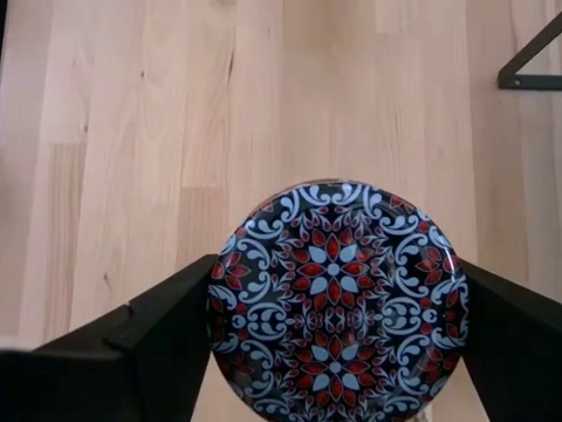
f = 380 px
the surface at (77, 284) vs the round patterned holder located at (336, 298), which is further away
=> surface at (77, 284)
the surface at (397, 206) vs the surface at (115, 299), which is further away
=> surface at (115, 299)
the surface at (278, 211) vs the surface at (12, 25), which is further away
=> surface at (12, 25)
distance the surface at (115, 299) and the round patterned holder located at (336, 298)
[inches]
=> 12.6
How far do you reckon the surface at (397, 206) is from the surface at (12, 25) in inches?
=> 18.3
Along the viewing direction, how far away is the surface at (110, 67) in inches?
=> 15.0
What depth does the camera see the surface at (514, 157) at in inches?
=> 14.1
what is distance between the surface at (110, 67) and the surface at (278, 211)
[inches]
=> 14.6
